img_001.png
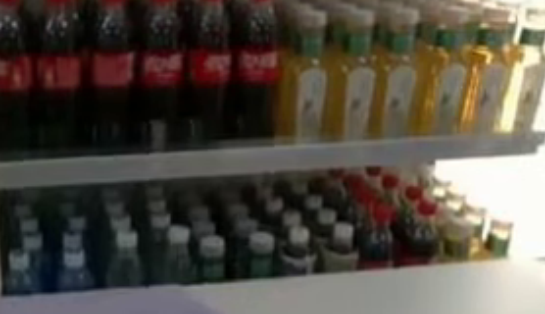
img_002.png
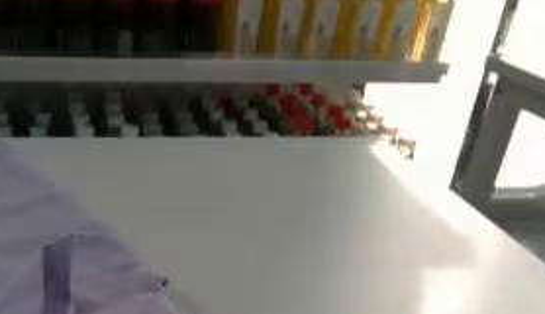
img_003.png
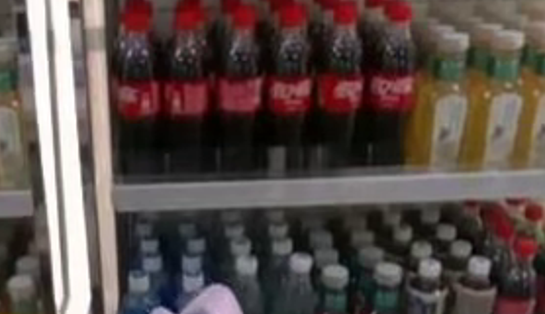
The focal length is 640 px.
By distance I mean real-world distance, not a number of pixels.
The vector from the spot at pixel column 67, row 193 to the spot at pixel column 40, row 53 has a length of 173 mm.
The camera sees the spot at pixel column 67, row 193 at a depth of 784 mm.
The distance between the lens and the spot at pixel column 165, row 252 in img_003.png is 1092 mm.
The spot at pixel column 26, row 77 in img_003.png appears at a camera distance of 742 mm.
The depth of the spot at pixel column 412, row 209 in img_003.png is 1260 mm.
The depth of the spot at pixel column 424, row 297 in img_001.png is 437 mm.
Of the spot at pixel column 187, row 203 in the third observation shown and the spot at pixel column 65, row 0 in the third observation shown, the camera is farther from the spot at pixel column 187, row 203 in the third observation shown.
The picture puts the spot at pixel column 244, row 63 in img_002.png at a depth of 1159 mm.
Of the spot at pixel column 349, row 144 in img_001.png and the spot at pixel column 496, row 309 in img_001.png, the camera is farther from the spot at pixel column 349, row 144 in img_001.png.
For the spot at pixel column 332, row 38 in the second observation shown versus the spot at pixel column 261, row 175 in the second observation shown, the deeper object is the spot at pixel column 332, row 38 in the second observation shown.
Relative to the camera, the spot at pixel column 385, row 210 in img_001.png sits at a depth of 1094 mm.
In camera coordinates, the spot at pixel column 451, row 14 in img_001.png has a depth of 1057 mm.
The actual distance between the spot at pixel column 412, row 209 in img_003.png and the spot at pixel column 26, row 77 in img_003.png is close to 778 mm.
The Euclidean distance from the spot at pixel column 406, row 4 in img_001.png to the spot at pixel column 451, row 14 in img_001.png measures 75 mm.
